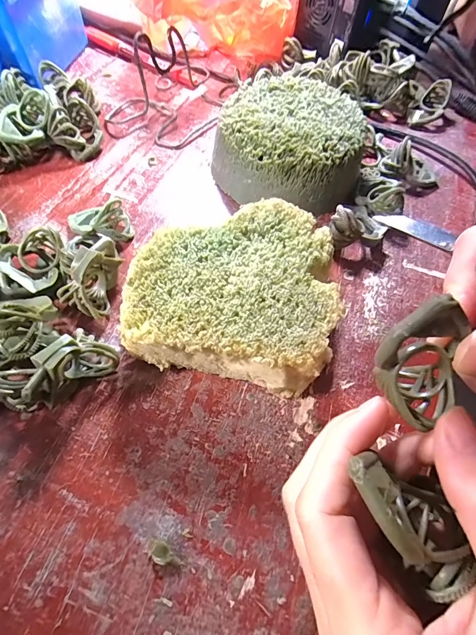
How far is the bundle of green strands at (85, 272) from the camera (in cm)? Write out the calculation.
Edge pixels: (100, 236), (100, 318)
True size ≈ 4.7 cm
Apparent size = 318 - 236 = 82 px
Focal length ≈ 340 px
Depth = focal length × true size / apparent size = 340 × 4.7 / 82 = 19.5 cm
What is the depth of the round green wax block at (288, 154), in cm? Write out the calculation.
Edge pixels: (213, 145), (364, 145)
True size ≈ 11.1 cm
Apparent size = 364 - 213 = 151 px
Depth = focal length × true size / apparent size = 340 × 11.1 / 151 = 25.0 cm
